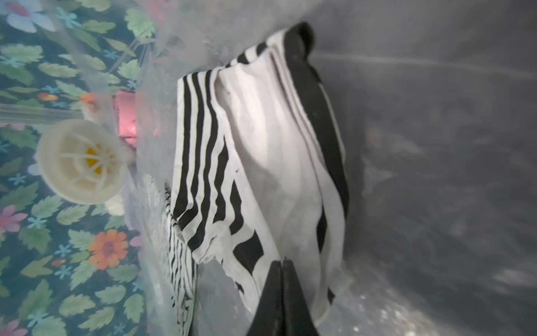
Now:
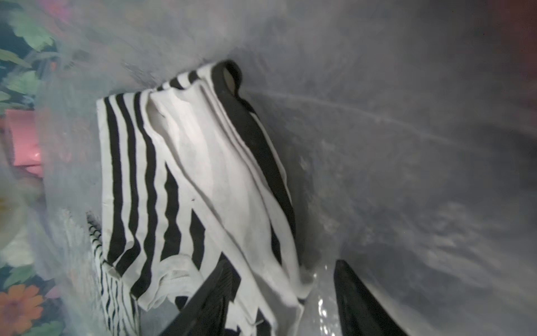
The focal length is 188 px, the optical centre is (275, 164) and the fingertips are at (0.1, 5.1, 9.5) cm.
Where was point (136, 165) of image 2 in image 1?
[201, 137]
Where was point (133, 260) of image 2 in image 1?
[192, 219]
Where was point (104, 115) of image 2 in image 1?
[182, 92]
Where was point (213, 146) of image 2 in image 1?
[272, 121]
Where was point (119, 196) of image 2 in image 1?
[186, 163]
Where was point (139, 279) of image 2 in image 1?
[194, 236]
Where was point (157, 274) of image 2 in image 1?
[208, 234]
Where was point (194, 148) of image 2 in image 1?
[253, 123]
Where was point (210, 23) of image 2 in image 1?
out of view
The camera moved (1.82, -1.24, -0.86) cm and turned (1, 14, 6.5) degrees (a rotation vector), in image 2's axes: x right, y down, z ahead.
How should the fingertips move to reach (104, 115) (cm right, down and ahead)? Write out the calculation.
In image 1: (182, 92)
Lens distortion: small, but non-square pixels can throw off triangulation
Depth ≈ 19.9 cm
Right of the camera ≈ -18.2 cm
Down from the camera ≈ -4.8 cm
Offset = (right, down, depth) - fingertips = (-18.2, -4.8, 19.9) - (0.1, 5.1, 9.5) = (-18.3, -9.9, 10.4) cm
Between the fingers? no
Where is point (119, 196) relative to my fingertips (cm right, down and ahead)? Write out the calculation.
In image 1: (186, 163)
Lens distortion: small, but non-square pixels can throw off triangulation
Depth ≈ 20.5 cm
Right of the camera ≈ -17.0 cm
Down from the camera ≈ 3.3 cm
Offset = (right, down, depth) - fingertips = (-17.0, 3.3, 20.5) - (0.1, 5.1, 9.5) = (-17.1, -1.8, 11.0) cm
Between the fingers? no
